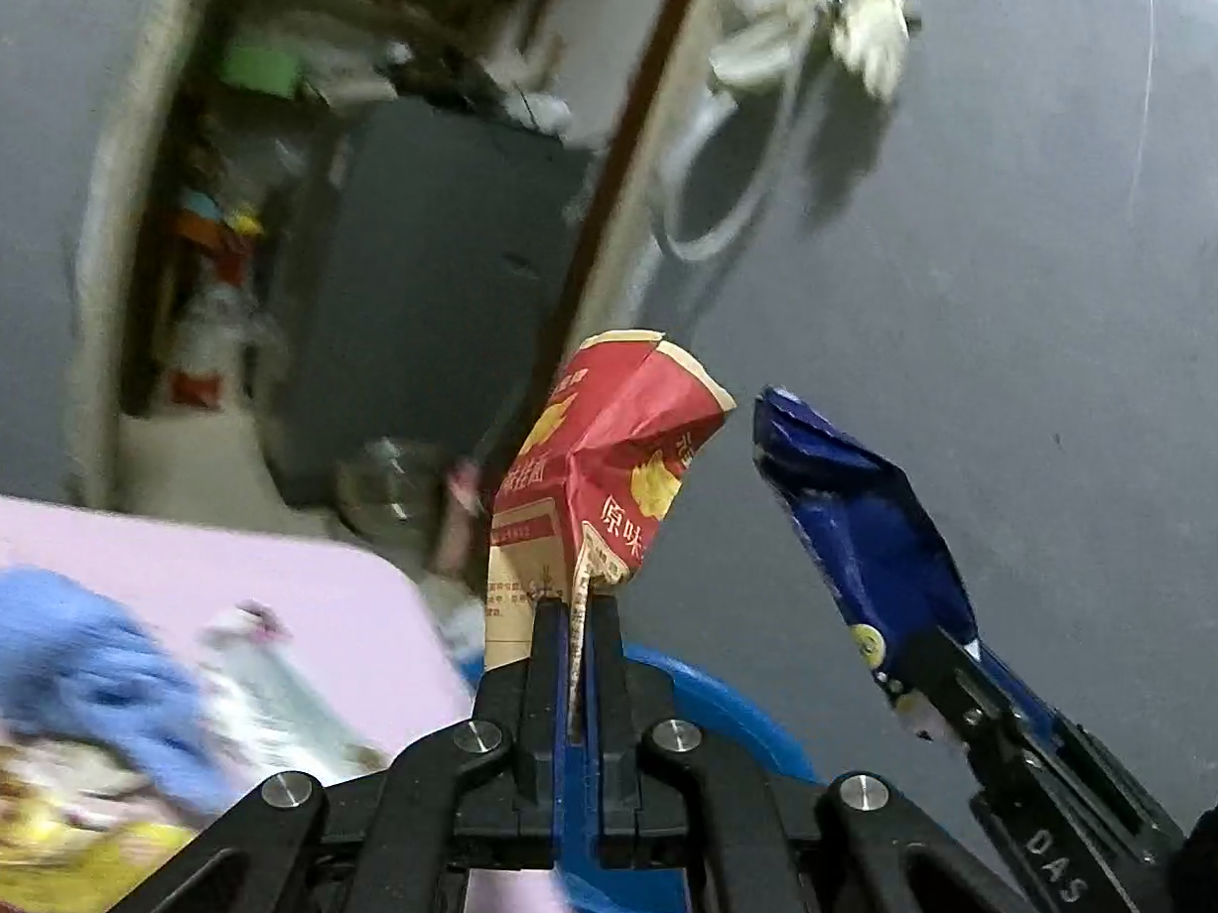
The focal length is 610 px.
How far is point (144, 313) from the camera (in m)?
1.21
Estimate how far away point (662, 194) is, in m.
0.73
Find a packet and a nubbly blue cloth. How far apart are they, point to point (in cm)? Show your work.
Packet: at (594, 477), depth ≈ 13.2 cm
Nubbly blue cloth: at (92, 684), depth ≈ 14.8 cm
Offset in the image plane ≈ 18.0 cm
Depth offset = 14.8 - 13.2 = 1.6 cm
Straight-line distance = sqrt(offset in the image plane^2 + depth offset^2) = sqrt(18.0^2 + 1.6^2) = 18.1 cm
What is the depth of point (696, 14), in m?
0.75
